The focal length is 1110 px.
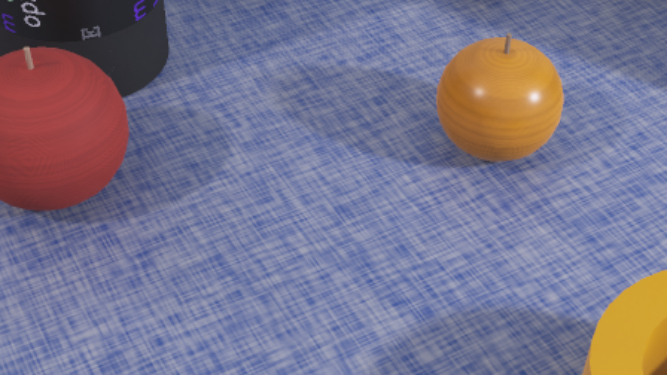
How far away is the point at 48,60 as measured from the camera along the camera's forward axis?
479mm

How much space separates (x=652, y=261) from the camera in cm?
49.0

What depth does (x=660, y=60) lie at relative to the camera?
0.60 m

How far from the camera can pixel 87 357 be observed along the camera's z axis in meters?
0.45

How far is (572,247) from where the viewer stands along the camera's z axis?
495 millimetres

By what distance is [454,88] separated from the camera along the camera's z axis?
50.9 cm
